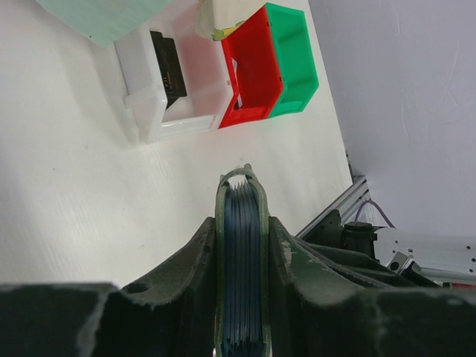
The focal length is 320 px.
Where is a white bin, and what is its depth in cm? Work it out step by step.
Position in the image: (203, 57)
Endpoints: (125, 81), (224, 57)
Span in the image = √((224 − 125)² + (81 − 57)²) = 102 px
True span ≈ 13.1 cm
Depth = focal length × true span ÷ span in the image = 320 × 13.1 ÷ 102 = 41.1 cm
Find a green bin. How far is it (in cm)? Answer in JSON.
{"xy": [288, 26], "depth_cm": 60.1}
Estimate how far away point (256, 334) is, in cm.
11.4
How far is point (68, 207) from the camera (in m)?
0.35
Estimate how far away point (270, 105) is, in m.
0.55
